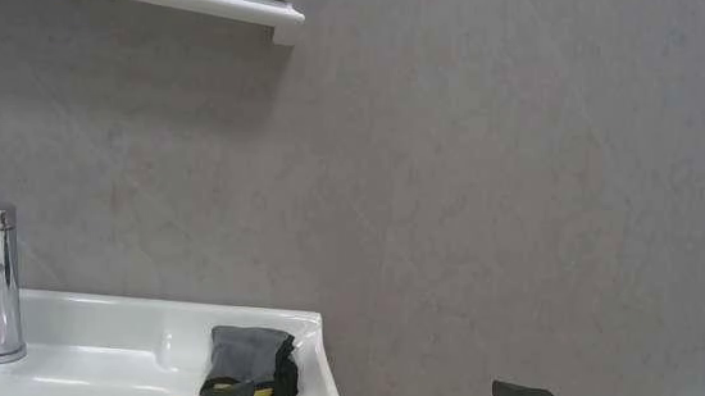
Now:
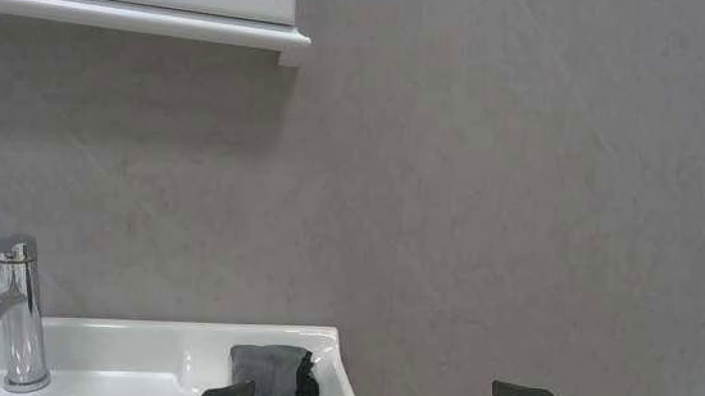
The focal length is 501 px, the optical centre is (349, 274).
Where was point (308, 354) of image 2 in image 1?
[290, 338]
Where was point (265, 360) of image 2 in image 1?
[246, 342]
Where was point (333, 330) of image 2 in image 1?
[317, 315]
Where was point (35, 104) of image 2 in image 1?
[20, 69]
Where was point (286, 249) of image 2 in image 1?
[273, 231]
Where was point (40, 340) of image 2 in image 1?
[16, 311]
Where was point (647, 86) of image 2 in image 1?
[646, 84]
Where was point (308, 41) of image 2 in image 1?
[302, 18]
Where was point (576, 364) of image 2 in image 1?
[560, 362]
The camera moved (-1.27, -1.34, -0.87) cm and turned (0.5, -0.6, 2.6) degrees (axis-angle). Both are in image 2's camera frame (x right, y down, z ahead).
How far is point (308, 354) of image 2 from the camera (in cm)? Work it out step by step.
In image 1: (290, 338)
Lens distortion: small
Corrected for the turn = (290, 338) rotated by (-0.5, 0.6, -2.6) degrees = (298, 345)
Disparity in x = 298 - 308 = -10 px
Pixels from centre = 298 - 349 = -51 px
Depth = (focal length * move right - pixels from centre * move ahead) / disparity = (501 * (-1.27) - (-51) * (-0.87)) / (-10) = (-636.27 - 44.37) / (-10) = -680.64 / (-10) = 68.1 cm
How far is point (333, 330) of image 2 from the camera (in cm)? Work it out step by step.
In image 1: (317, 315)
Lens distortion: small
Corrected for the turn = (317, 315) rotated by (-0.5, 0.6, -2.6) degrees = (324, 321)
Disparity in x = 324 - 333 = -9 px, too small to triangulate
Estimated depth ≈ 74.1 cm
